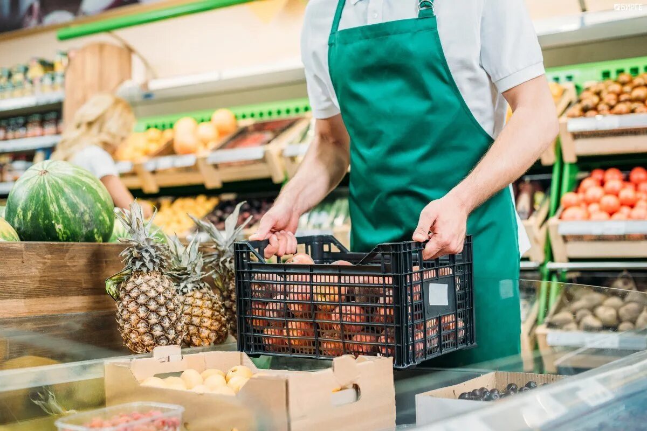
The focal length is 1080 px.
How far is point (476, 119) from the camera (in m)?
2.553
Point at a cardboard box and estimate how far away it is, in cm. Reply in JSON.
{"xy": [455, 405], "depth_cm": 189.5}
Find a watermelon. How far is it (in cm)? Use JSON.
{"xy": [59, 206], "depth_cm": 273.6}
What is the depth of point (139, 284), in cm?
244.3
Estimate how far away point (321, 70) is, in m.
2.763
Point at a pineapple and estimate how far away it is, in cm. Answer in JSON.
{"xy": [145, 288], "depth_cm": 243.6}
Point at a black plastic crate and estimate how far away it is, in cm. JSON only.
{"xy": [355, 301], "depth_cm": 211.6}
